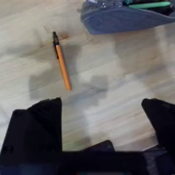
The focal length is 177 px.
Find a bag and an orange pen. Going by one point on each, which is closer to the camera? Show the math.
Bag: at (129, 17), depth: about 36.6 cm
Orange pen: at (62, 61), depth: about 42.8 cm
Depths: 36.6 < 42.8
Answer: bag
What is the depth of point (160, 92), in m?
0.478
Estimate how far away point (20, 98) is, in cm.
43.6
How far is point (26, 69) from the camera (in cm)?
42.8
